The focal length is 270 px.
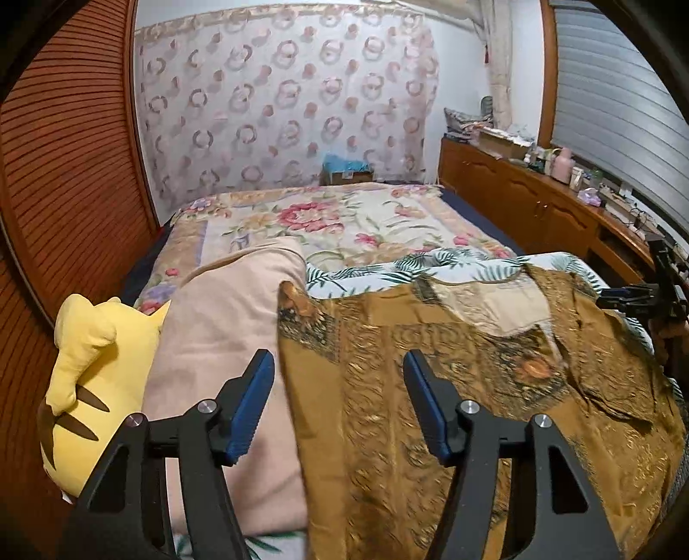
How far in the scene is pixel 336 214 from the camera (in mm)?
1090

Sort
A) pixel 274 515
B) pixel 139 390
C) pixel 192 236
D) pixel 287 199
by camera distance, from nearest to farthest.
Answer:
pixel 274 515 → pixel 139 390 → pixel 192 236 → pixel 287 199

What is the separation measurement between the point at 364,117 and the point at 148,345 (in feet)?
6.627

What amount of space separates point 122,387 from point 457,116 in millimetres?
2520

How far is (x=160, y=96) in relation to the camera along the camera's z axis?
46.68 inches

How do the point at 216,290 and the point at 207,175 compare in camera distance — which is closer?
the point at 216,290

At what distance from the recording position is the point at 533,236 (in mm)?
1293

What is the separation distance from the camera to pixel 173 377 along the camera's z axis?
169 millimetres

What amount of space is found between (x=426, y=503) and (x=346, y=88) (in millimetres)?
2156

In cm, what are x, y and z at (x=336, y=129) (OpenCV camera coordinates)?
(-0.8, -121.1, 174.0)

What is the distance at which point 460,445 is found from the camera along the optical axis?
0.058m

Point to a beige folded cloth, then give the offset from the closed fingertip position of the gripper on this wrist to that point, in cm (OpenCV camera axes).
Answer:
(228,336), offset (-8.3, 0.0, 6.0)

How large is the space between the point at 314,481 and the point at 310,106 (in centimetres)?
205.9

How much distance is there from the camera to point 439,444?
0.061 meters

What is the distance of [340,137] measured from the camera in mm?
1782

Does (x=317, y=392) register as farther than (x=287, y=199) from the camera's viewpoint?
No

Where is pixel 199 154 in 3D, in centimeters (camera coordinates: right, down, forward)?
(-101.1, -100.1, 156.5)

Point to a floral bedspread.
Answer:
(345, 220)

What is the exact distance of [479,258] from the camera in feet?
2.677

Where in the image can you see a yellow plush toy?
[91,371]
